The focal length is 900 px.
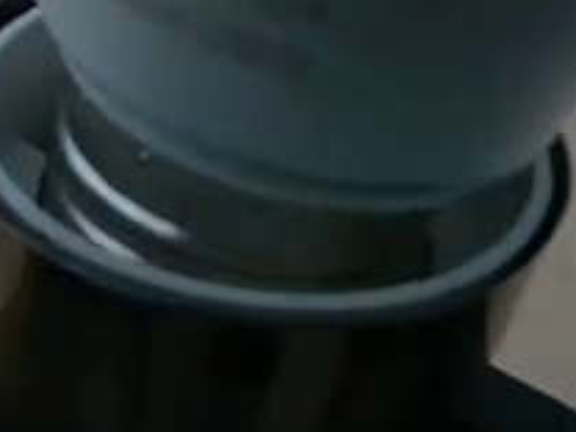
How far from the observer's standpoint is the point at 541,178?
0.235ft

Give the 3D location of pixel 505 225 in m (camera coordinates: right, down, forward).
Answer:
(0.015, 0.001, 0.069)

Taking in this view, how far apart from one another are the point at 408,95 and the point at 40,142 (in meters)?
0.026

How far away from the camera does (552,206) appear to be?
70 mm

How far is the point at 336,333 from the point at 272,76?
0.016 metres

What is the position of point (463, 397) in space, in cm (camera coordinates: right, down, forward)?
(1.3, 1.4, 7.3)

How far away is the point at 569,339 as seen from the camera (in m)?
0.151

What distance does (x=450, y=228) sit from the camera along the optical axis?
0.219ft

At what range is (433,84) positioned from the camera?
0.055 m

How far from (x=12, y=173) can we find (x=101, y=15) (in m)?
0.014

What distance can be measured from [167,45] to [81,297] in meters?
0.017

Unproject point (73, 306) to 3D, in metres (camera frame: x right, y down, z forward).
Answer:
(-0.014, 0.006, 0.057)

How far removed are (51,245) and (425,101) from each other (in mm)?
24

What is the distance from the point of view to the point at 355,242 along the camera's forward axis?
6.3 cm

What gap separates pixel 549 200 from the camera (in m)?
0.070

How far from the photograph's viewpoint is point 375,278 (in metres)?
0.065

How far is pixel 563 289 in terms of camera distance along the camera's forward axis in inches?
6.26
